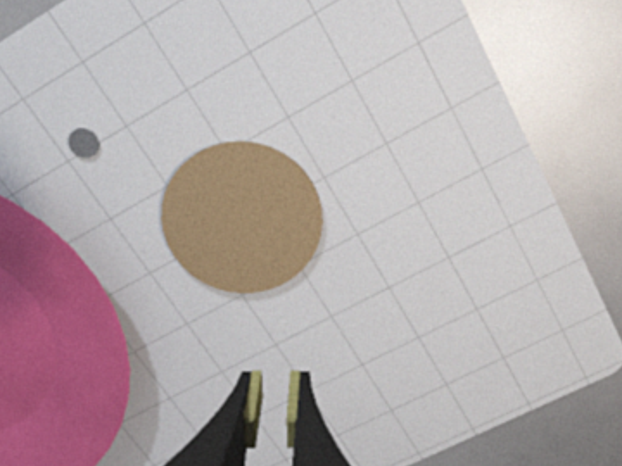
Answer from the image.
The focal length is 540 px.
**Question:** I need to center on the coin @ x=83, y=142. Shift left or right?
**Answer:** Looks like left.

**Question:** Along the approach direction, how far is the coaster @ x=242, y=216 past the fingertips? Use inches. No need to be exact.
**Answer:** Roughly 8 in ahead of the tips.

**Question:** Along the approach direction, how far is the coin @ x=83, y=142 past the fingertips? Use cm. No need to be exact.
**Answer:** The coin @ x=83, y=142 is 21 cm ahead.

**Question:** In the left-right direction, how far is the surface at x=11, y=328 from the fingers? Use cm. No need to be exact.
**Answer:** 19 cm to the left to line up with the surface at x=11, y=328.

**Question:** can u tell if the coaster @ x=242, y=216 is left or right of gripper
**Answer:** From what I can see, left.

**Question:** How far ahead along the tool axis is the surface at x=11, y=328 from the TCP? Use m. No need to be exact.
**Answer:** Approx. 0.20 m.

